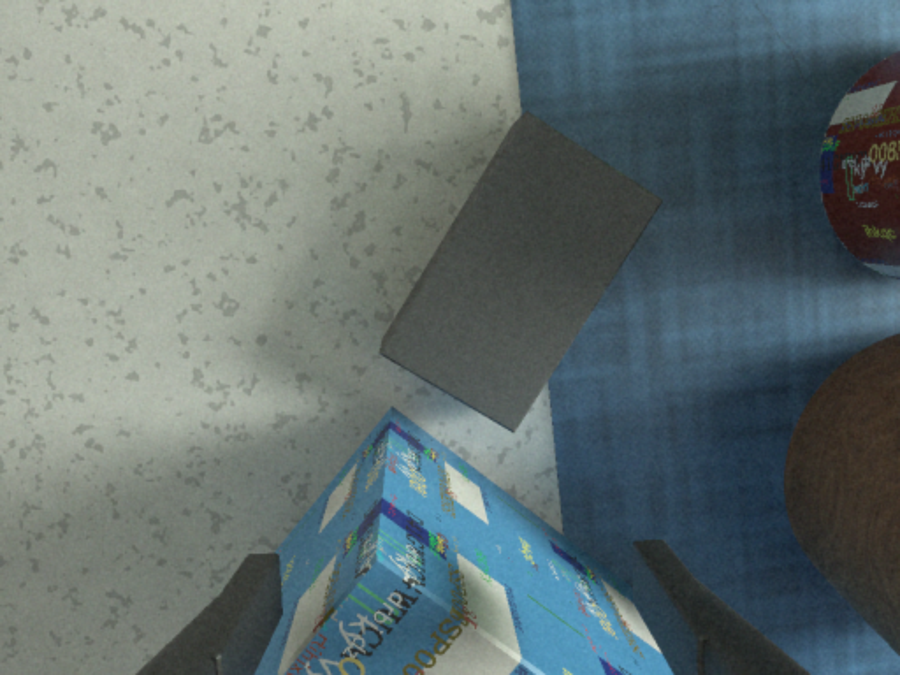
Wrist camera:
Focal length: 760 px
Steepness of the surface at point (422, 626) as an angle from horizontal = 0 degrees
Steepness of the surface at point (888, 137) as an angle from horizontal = 90 degrees
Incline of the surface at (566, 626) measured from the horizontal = 90 degrees
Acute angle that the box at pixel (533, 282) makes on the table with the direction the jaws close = 56 degrees
